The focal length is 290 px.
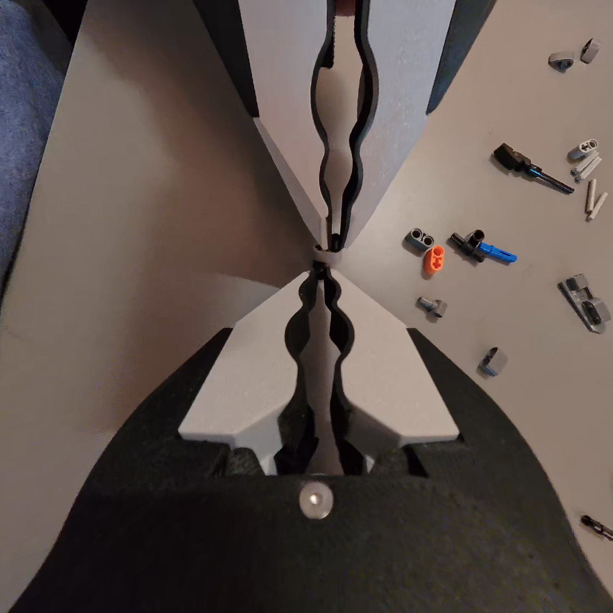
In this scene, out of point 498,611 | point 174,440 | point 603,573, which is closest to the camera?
point 498,611

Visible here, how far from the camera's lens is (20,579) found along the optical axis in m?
0.134

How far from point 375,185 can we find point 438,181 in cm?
9.0

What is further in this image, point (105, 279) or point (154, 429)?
point (105, 279)

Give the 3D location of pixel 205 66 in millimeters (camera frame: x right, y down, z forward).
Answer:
(-62, -148, 178)

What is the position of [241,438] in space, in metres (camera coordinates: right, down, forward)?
(-0.014, 0.029, 0.065)

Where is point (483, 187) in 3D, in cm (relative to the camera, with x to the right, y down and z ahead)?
(11.5, -7.7, 18.0)

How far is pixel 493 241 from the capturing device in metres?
0.175

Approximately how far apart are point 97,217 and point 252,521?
17.3 cm

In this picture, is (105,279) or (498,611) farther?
(105,279)

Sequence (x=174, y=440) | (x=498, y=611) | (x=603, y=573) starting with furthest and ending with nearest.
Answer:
1. (x=603, y=573)
2. (x=174, y=440)
3. (x=498, y=611)

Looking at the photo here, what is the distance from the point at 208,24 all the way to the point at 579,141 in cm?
24.6

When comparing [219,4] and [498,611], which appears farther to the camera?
[219,4]

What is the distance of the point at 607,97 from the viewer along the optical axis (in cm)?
19.7

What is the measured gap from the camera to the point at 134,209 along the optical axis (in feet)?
0.532

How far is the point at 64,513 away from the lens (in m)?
0.139

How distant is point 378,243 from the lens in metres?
0.169

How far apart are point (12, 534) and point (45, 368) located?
7.1 cm

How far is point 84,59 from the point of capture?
173 millimetres

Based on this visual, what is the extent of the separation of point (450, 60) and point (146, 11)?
7.93 inches

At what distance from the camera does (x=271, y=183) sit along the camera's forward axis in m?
0.170

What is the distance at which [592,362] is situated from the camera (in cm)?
16.7

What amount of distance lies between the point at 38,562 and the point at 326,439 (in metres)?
0.135
